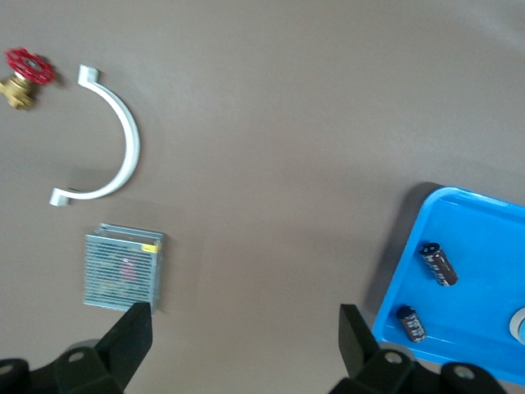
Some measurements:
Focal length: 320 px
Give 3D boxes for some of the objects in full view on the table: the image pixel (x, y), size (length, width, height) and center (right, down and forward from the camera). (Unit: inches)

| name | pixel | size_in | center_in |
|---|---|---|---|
| white curved handle | [88, 76] | [7.6, 4.0, 1.0] | [-8.7, -2.6, 17.4] |

